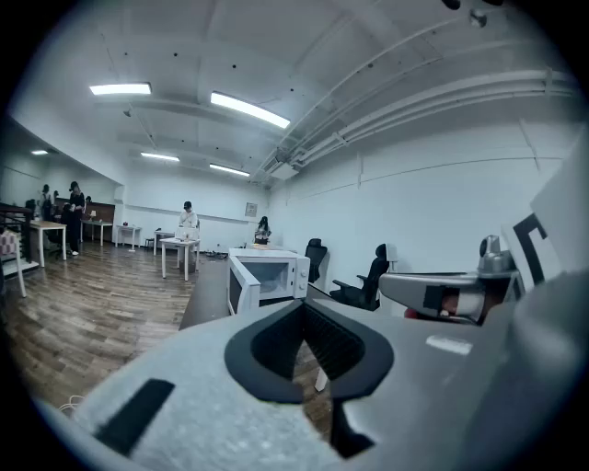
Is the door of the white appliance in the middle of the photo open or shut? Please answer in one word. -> Open
Estimate the camera's range to pixel (193,215). Give it in m. -> 3.10 m
At what distance from the camera does the microwave located at (274,275) appear, in m? -> 0.92 m
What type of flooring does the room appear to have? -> The room has a wood-look plank floor in shades of brown.
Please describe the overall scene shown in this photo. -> A wide-angle view shows a large room with pale walls, ceiling lights and exposed pipes overhead. Several people are standing near tables in the background, and dark office chairs stand by the right-hand wall. Parts of a grey and black gripper fill the foreground, with a white microwave just beyond them.
